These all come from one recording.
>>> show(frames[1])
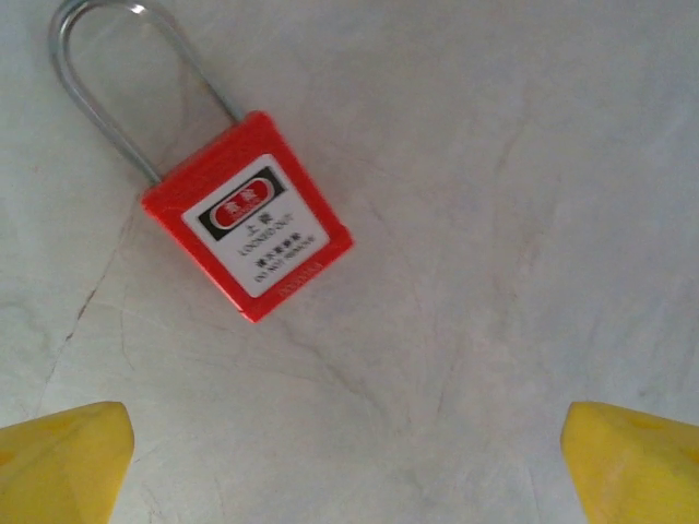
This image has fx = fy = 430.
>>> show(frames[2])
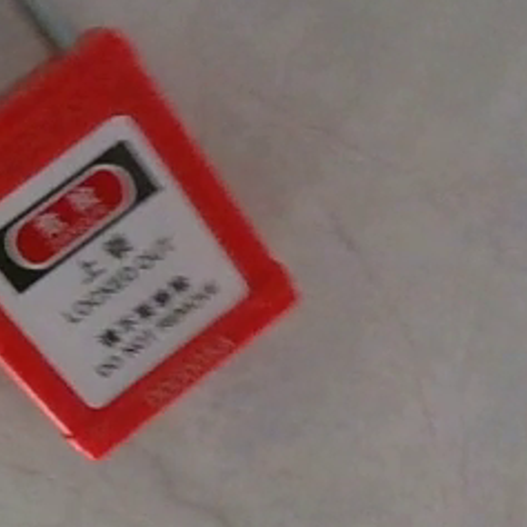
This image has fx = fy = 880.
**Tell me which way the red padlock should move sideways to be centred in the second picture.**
right

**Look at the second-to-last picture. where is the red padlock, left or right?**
left

